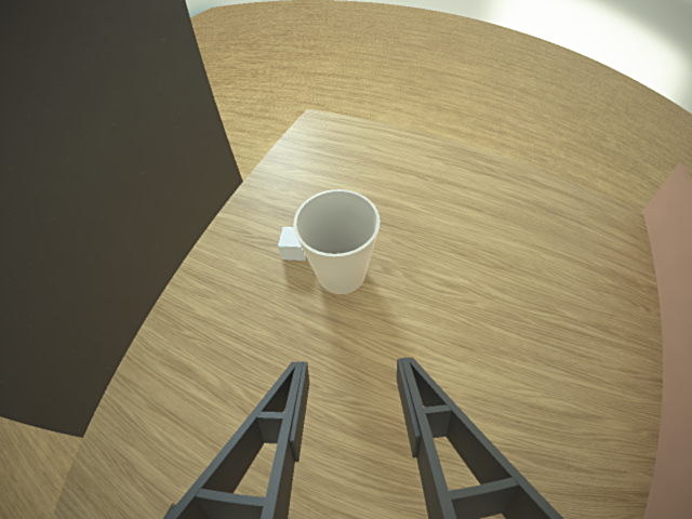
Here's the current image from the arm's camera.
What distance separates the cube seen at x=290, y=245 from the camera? 41.4 cm.
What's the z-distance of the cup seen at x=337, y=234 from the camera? 41.1 cm.
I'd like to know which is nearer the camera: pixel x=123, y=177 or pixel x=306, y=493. Pixel x=306, y=493.
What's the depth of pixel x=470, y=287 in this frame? 40.8 cm.
